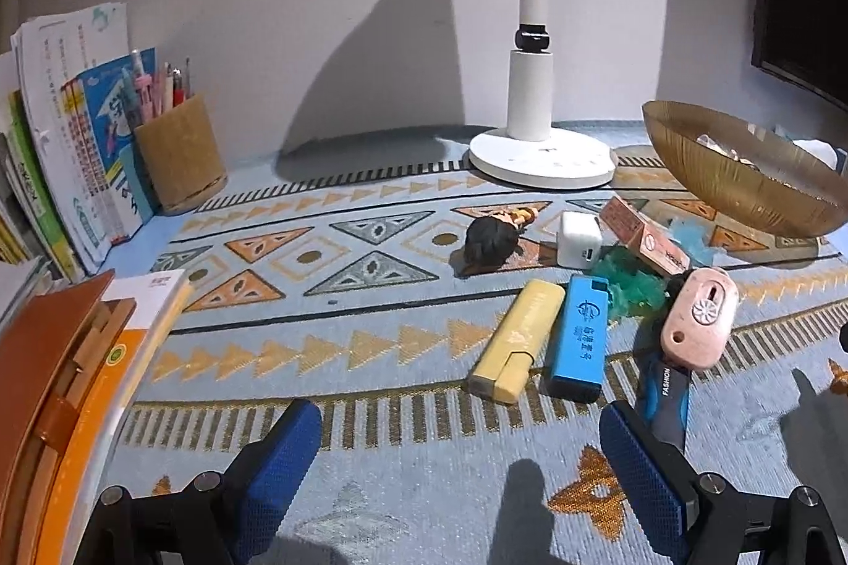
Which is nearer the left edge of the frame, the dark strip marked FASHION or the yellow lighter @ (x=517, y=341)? the yellow lighter
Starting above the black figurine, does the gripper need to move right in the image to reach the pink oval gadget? yes
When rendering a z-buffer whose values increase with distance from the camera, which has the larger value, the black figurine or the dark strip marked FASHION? the black figurine
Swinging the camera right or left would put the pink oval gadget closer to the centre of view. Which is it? right
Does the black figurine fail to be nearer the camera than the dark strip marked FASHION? yes
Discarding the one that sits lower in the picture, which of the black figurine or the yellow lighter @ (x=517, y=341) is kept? the black figurine
